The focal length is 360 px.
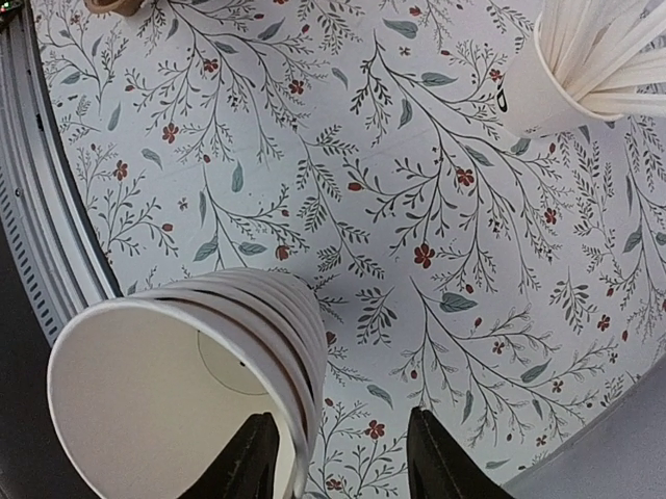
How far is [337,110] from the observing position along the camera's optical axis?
0.934 feet

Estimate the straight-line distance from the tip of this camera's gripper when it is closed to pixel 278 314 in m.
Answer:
0.050

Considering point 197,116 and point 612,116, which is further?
point 197,116

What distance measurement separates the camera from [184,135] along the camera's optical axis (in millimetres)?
291

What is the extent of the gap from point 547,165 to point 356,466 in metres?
0.332

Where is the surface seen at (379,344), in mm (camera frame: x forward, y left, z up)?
(289, -37, -82)

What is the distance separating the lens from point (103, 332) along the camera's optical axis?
95mm

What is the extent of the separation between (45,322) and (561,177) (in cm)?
55.7

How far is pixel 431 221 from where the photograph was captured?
11.20 inches

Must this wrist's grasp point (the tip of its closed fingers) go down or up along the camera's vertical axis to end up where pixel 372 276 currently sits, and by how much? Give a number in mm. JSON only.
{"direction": "up", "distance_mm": 29}

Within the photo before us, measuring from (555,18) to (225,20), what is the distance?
0.286 meters

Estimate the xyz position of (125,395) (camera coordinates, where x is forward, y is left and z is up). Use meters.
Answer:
(0.114, 0.082, -0.058)

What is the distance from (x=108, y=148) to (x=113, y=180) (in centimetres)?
3.5

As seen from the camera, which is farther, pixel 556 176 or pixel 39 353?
pixel 39 353

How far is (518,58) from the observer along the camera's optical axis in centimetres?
20.8

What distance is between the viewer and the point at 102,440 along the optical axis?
9.4 cm

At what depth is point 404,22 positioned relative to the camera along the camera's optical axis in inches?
11.01

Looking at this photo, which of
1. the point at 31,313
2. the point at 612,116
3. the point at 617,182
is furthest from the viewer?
the point at 31,313

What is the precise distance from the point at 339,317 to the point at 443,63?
24.2cm

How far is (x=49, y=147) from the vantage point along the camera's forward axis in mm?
298

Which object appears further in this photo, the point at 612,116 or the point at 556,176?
the point at 556,176

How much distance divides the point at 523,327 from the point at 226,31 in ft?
1.284

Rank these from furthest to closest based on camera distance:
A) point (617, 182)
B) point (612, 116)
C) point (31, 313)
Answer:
point (31, 313) → point (617, 182) → point (612, 116)

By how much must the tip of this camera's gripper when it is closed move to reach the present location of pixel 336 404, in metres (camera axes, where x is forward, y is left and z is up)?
(0.198, 0.000, -0.087)

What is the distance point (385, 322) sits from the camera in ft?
0.945

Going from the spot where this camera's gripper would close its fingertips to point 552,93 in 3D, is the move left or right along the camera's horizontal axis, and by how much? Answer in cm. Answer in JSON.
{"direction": "right", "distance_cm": 13.6}

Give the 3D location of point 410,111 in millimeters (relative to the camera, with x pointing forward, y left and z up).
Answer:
(282, -64, 115)
